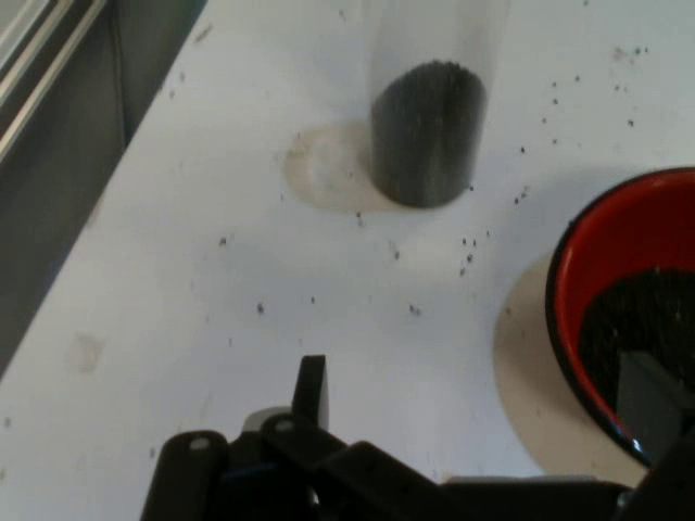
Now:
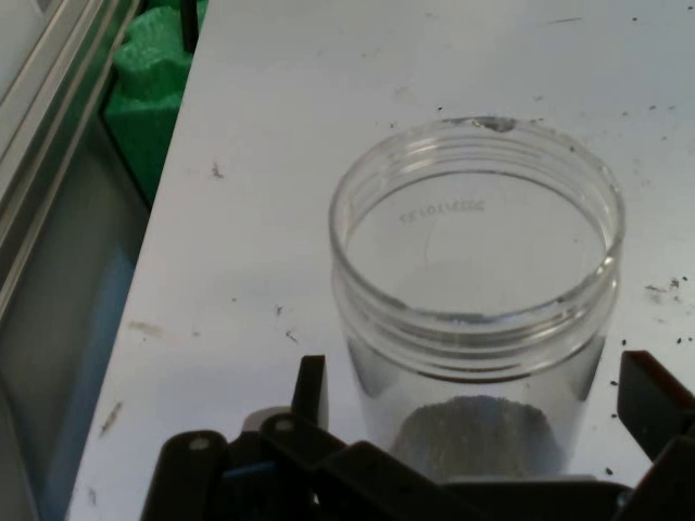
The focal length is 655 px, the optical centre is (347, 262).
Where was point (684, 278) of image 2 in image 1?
[646, 49]
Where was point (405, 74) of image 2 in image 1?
out of view
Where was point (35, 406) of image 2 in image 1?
[136, 66]
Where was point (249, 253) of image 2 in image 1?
out of view
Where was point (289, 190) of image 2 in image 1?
out of view
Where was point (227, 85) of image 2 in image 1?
out of view
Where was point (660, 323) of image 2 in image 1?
[610, 76]
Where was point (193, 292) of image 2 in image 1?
out of view
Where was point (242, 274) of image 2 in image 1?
out of view
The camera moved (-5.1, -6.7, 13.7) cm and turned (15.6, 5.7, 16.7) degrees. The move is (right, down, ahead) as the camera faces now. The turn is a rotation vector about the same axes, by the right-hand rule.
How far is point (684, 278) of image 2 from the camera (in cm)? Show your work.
Same point in image 1: (646, 49)
Lens distortion: small
Corrected for the turn = (646, 49) rotated by (-15.6, -5.7, -16.7) degrees = (514, 176)
Parallax in x = 514 - 684 = -170 px
Pixels from centre = 514 - 347 = 167 px
Depth = (focal length * move right - pixels from centre * move ahead) / parallax = (655 * (-5.1) - 167 * 13.7) / (-170) = (-3340.5 - 2287.9) / (-170) = -5628.4 / (-170) = 33.1 cm
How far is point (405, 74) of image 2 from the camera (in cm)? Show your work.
Same point in image 1: out of view, so can't triangulate
Depth by eye ~ 48.7 cm
